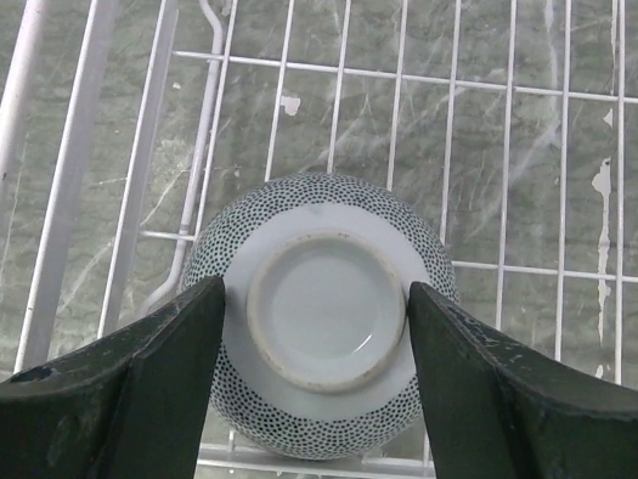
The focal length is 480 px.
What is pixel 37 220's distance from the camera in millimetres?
248

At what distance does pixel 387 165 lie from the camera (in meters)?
0.257

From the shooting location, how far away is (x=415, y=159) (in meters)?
0.258

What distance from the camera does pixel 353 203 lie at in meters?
0.154

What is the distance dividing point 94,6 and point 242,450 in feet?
0.655

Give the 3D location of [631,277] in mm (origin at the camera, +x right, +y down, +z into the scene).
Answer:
(166, 20, 250)

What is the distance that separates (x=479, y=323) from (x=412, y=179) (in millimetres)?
159

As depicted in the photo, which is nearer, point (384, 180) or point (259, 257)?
point (259, 257)

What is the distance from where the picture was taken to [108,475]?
0.237 ft

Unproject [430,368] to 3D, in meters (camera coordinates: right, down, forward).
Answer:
(0.029, 0.033, 0.121)

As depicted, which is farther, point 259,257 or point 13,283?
point 13,283

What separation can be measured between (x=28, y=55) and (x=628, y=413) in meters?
0.132

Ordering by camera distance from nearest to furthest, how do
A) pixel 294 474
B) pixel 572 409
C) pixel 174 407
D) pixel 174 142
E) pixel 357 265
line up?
pixel 572 409, pixel 174 407, pixel 357 265, pixel 294 474, pixel 174 142

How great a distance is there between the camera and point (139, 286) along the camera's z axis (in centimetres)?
24.4

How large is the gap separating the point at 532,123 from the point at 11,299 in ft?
0.963

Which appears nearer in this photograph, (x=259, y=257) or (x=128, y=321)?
(x=259, y=257)

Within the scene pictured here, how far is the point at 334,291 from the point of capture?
0.463 feet

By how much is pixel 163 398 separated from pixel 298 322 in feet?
0.170

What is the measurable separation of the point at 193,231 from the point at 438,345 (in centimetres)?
16.7

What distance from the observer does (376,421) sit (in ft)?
0.470

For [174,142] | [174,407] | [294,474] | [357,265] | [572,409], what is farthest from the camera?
[174,142]

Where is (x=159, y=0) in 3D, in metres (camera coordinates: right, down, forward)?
(-0.091, -0.136, 0.268)

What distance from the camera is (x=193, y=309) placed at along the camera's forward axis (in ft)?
0.383
